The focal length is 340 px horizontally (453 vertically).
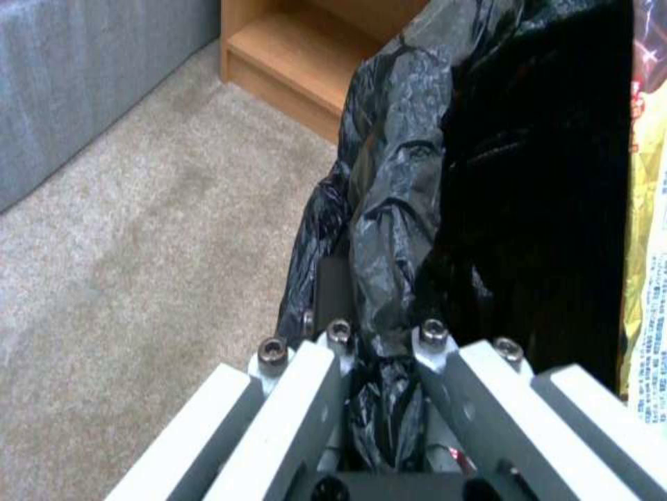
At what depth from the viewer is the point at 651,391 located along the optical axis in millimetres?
134

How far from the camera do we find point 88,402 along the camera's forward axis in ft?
1.154

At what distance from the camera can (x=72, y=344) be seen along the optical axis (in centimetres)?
37.5

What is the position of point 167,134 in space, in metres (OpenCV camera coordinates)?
(-0.279, -0.145, 0.572)

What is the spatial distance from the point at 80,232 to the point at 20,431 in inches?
7.59

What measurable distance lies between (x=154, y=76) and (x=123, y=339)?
1.251 ft

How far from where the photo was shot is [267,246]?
513 mm

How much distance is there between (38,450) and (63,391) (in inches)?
1.73

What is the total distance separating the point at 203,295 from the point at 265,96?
1.195 ft

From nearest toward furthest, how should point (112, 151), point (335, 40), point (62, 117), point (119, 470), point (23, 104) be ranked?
1. point (119, 470)
2. point (23, 104)
3. point (62, 117)
4. point (112, 151)
5. point (335, 40)

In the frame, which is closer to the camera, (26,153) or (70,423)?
(70,423)

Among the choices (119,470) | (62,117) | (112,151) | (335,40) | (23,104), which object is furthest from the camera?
(335,40)

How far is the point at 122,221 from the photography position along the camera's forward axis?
468 millimetres

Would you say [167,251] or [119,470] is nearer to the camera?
[119,470]

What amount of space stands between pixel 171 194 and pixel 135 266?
109 mm

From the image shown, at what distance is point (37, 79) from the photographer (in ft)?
1.331

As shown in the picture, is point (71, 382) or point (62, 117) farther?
point (62, 117)

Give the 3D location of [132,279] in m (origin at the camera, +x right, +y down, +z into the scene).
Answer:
(-0.255, 0.029, 0.430)

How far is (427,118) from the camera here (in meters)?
0.133

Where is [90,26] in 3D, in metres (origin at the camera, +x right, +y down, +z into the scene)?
(-0.325, -0.223, 0.451)

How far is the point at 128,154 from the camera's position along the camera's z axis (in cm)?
52.9

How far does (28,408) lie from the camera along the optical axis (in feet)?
1.101

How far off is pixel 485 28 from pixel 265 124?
0.558 metres
